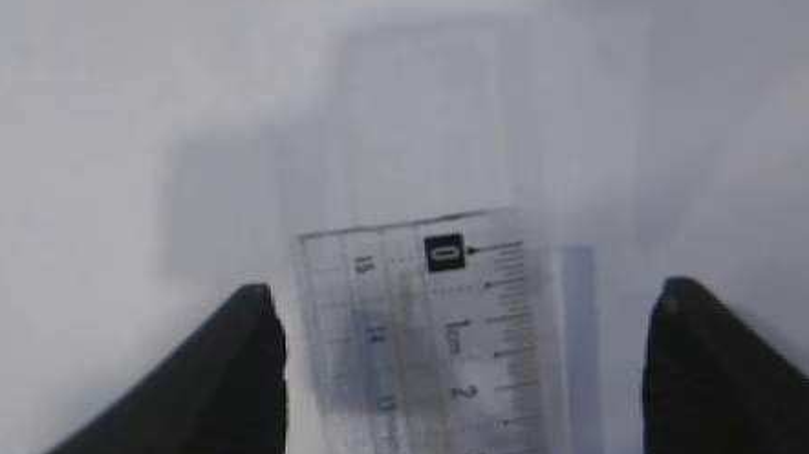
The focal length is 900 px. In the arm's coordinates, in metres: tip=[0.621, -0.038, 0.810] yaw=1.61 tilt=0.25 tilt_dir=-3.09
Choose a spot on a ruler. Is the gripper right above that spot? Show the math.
Ruler: at (429, 392)
Going straight down, the gripper lands at: (459, 306)
Gap right in the picture: about -0.004 m
Gap up in the picture: about -0.012 m
Picture right, in the arm's axes = (cos(yaw), sin(yaw)) = (cos(1.61), sin(1.61)) = (-0.039, 0.999)
Picture up, in the arm's axes = (-sin(yaw), cos(yaw)) = (-0.999, -0.039)
Move = gap right * picture right + gap up * picture up = -0.004 * (-0.039, 0.999) + (-0.012) * (-0.999, -0.039) = (0.012, -0.004) m
New position = tip + move = (0.621, -0.038) + (0.012, -0.004) = (0.633, -0.042) m
Distance to move = sqrt(0.012^2 + (-0.004)^2) = 0.013 m
Lined up (within 0.02 m)? 0.013 < 0.02, so yes
